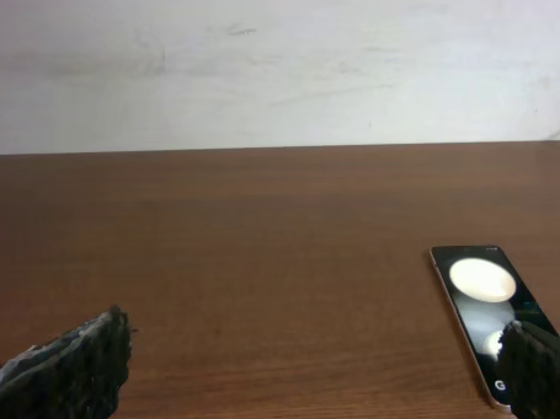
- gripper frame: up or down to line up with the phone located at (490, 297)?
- Down
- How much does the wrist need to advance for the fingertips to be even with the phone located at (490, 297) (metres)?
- 0.192 metres
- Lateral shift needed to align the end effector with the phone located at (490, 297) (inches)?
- Right by 5.5 inches
